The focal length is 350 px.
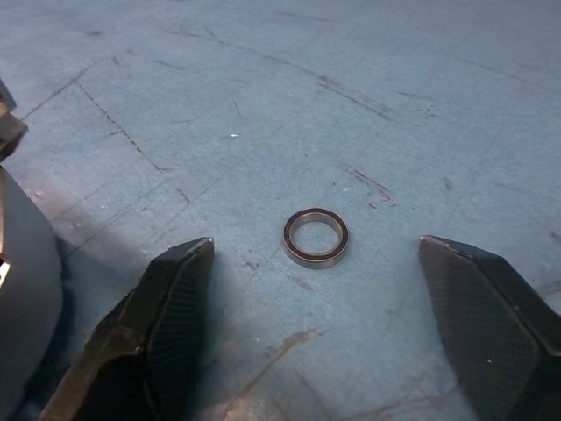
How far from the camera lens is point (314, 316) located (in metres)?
0.10

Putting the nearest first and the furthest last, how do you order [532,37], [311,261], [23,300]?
[23,300], [311,261], [532,37]

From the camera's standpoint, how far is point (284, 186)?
0.420 feet

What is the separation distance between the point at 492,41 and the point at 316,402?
0.682ft

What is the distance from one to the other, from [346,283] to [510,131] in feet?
0.34

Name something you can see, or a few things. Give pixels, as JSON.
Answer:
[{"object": "small dark ring", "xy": [316, 238]}]

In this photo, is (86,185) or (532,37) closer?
(86,185)

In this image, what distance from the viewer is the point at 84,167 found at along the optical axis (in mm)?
139

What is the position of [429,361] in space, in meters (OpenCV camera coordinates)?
(0.038, 0.038, 0.087)

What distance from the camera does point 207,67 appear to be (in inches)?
7.26

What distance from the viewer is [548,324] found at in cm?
6.1

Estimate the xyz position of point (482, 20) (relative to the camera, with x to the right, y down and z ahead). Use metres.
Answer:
(0.123, -0.115, 0.207)

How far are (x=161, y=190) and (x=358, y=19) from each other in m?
0.17

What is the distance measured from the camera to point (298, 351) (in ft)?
0.30

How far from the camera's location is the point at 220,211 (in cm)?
12.1

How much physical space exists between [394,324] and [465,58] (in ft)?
0.51

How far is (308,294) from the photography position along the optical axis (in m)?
0.10

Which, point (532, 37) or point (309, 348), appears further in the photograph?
point (532, 37)
